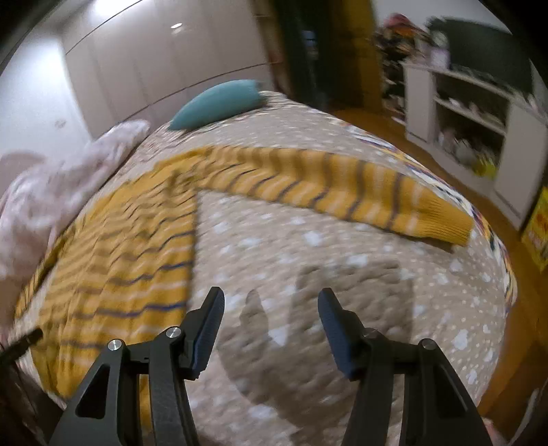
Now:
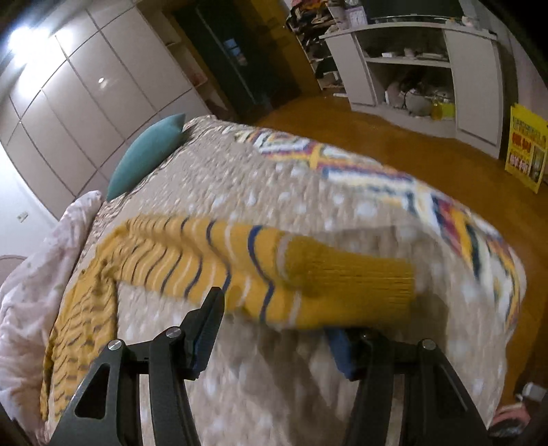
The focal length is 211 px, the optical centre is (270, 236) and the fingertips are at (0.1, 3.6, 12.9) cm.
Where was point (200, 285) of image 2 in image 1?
[327, 201]
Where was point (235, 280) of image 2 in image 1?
[364, 203]
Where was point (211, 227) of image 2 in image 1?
[364, 164]
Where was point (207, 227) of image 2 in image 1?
[356, 163]
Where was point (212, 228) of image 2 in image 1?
[366, 165]
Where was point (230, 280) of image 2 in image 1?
[360, 203]
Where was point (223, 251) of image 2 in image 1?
[368, 181]
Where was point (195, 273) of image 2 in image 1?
[318, 194]
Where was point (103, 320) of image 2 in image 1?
[178, 215]
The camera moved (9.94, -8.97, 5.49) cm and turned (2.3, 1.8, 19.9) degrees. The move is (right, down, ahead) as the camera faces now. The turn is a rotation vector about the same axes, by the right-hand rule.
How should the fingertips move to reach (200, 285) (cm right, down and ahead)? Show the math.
In image 1: (327, 201)
Lens distortion: small
Without the rotation = (327, 201) rotated by (-2.3, -1.8, -19.9) degrees = (306, 194)
Parallax in x = 306 - 200 = 106 px
Pixels from centre = 306 - 270 = 36 px
Depth = (focal length * move right - pixels from centre * move ahead) / parallax = (211 * 9.94 - 36 * 5.49) / 106 = (2097.34 - 197.64) / 106 = 1899.7 / 106 = 17.9 cm
Right of the camera ≈ -6.2 cm
Down from the camera ≈ 4.5 cm
From the fingertips = (right, down, depth) - fingertips = (-6.2, 4.5, 17.9) - (0.1, 3.6, 12.9) = (-6.3, 0.9, 5.0) cm
Would closing now pinch that exact spot? no
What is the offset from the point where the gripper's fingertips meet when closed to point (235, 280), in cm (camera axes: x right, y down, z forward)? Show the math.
In image 1: (364, 203)
Lens distortion: too large to triangulate
Estimated depth ≈ 14.6 cm
Right of the camera = (x - centre x) * depth / focal length = (235 - 270) * 14.6 / 211 = -2.4 cm
Down from the camera = (y - centre y) * depth / focal length = (280 - 236) * 14.6 / 211 = 3.0 cm
From the fingertips = (right, down, depth) - fingertips = (-2.4, 3.0, 14.6) - (0.1, 3.6, 12.9) = (-2.5, -0.6, 1.7) cm
Would closing now pinch that exact spot? no
